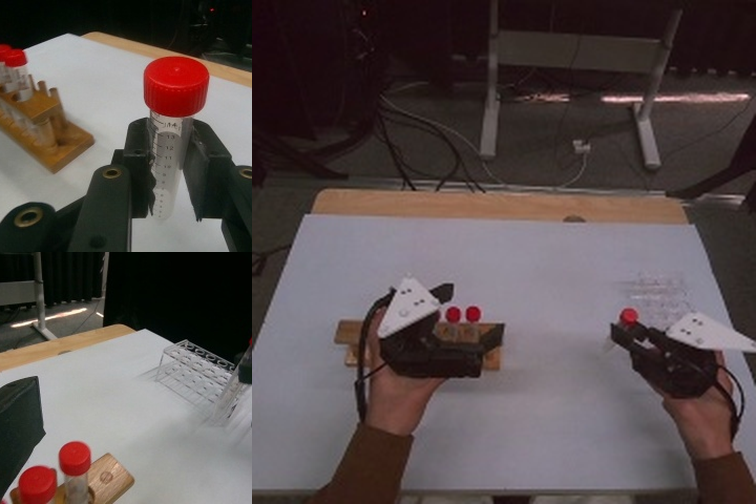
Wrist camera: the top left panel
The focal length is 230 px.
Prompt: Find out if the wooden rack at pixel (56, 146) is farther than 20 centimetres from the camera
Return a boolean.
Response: True

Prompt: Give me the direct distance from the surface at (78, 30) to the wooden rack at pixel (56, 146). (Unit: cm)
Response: 138 centimetres

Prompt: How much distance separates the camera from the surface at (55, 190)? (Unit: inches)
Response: 10 inches

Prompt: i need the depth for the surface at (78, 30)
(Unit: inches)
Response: 59 inches

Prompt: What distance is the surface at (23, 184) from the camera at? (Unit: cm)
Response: 27 centimetres

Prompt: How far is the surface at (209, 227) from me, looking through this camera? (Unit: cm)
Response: 21 centimetres

